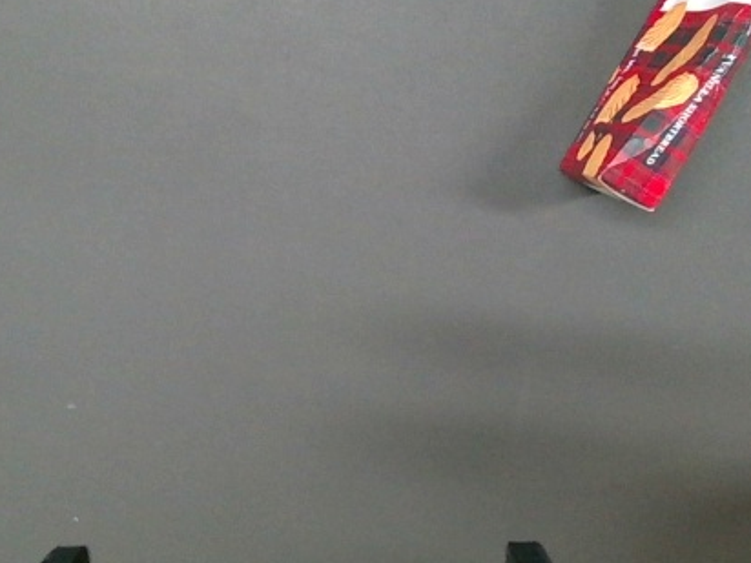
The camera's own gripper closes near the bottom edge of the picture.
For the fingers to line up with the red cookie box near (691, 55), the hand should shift 8.5 inches right.
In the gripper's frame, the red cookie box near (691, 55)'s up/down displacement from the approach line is 6.5 inches up.
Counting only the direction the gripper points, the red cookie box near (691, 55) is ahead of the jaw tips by 11.0 inches.
